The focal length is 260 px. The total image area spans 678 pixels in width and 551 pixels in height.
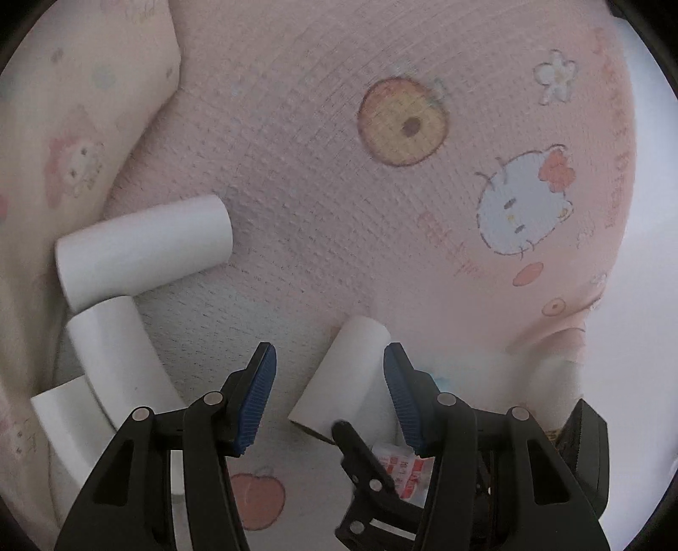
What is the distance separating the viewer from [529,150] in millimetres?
166

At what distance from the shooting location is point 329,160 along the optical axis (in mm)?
160

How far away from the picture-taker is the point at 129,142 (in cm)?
9.9

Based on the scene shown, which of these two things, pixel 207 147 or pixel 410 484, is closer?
pixel 207 147

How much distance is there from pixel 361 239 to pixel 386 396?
6.37 inches

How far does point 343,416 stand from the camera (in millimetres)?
158

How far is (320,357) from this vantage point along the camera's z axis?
0.21 m

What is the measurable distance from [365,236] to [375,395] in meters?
0.15

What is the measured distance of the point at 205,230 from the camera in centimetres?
12.5

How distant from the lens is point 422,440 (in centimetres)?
6.3

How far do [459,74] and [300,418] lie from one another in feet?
0.83

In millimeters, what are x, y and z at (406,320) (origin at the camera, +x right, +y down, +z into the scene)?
(83, 45, 289)

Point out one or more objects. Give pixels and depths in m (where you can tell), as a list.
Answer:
- loose white cardboard tube (343, 377): 0.172 m
- pink Hello Kitty blanket (322, 177): 0.167 m
- cream patterned pillow (64, 127)

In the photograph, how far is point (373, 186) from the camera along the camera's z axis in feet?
0.59

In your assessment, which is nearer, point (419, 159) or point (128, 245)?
point (128, 245)

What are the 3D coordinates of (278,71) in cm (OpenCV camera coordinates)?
(-3.2, -12.2, 11.3)

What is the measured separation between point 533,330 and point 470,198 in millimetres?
459

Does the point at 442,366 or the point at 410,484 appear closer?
the point at 410,484
